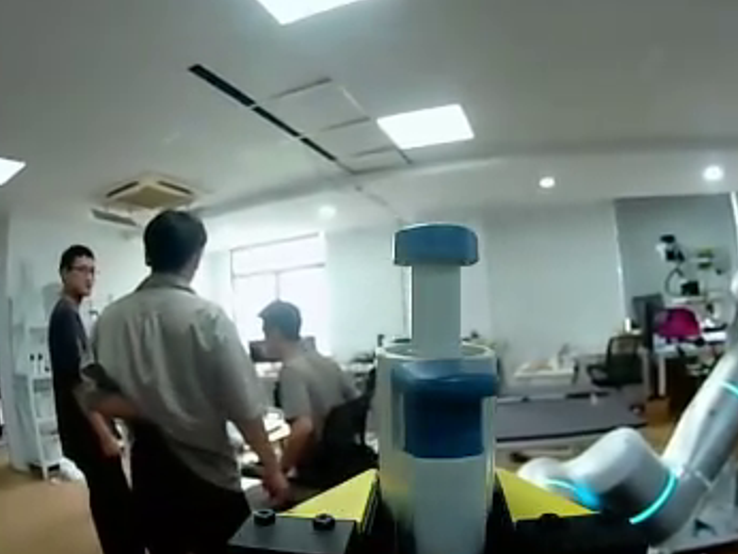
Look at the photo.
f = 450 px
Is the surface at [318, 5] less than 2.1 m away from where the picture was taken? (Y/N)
Y

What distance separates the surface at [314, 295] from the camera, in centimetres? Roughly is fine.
567 cm

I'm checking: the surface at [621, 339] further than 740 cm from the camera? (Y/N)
N

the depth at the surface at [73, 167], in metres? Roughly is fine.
3.02 m

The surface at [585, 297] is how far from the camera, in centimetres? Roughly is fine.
479 cm

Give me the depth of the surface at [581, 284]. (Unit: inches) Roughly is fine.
190 in

